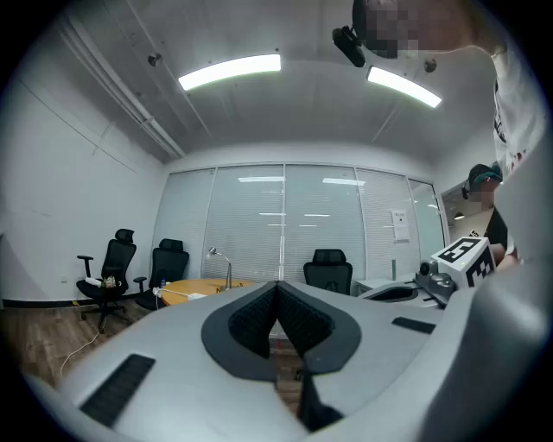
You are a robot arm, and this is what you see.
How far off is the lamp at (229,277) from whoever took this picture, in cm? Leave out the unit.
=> 105.7
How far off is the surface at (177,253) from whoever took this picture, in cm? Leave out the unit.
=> 153.4
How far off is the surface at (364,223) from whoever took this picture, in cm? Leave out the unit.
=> 156.9
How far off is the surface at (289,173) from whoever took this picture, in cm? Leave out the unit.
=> 182.6
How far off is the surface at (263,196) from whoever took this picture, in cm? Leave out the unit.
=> 176.4
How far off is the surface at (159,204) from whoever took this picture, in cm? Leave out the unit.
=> 190.1
